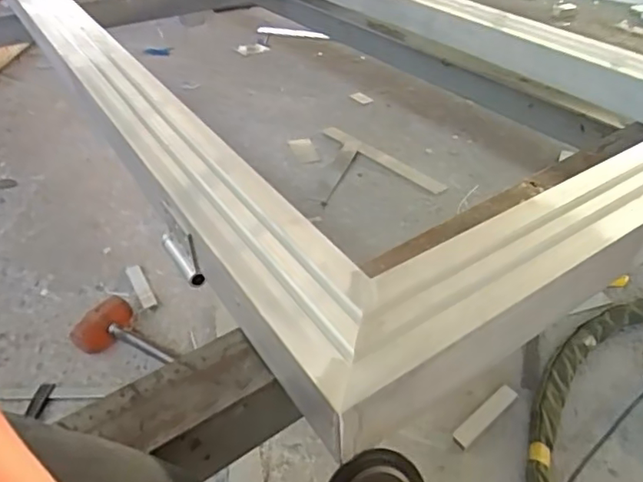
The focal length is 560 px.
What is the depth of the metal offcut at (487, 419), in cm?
94.7
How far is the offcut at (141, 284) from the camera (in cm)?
119.9
